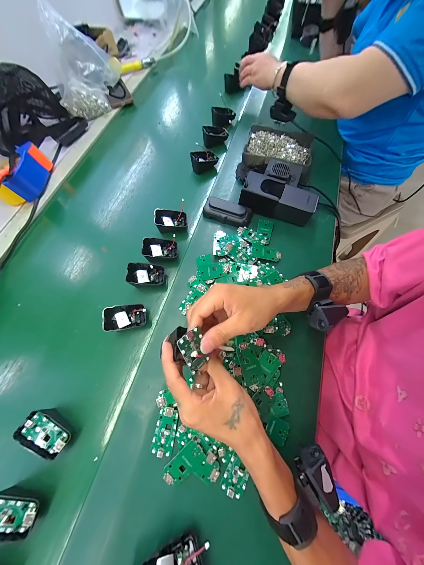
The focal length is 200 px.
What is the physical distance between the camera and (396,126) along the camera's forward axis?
474 millimetres

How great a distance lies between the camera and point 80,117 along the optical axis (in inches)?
24.15

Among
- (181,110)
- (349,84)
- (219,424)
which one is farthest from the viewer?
(181,110)

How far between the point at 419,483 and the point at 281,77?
0.785m

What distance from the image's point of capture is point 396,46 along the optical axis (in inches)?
16.08

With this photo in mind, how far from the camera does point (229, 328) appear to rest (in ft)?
0.769

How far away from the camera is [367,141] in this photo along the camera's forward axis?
20.77 inches

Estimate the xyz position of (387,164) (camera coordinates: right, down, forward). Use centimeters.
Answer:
(47.6, -32.0, 52.9)

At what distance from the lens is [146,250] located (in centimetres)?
38.8

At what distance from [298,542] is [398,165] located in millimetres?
794

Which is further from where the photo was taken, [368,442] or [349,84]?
[349,84]

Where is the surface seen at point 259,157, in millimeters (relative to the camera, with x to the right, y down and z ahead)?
(112, -296, 464)

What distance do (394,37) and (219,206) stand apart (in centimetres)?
49.2

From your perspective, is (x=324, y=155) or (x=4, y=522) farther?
(x=324, y=155)

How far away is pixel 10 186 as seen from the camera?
46.7cm

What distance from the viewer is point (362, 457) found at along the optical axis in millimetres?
319

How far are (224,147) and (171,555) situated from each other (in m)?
0.804

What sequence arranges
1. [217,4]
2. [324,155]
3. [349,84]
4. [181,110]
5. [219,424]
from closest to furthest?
[219,424] < [349,84] < [324,155] < [181,110] < [217,4]

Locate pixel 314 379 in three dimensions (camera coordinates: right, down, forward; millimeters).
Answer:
(173, 162, 327)

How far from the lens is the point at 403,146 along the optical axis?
0.502 meters

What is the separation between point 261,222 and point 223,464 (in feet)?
1.422

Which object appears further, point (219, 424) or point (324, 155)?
point (324, 155)

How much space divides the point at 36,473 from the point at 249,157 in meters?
0.712
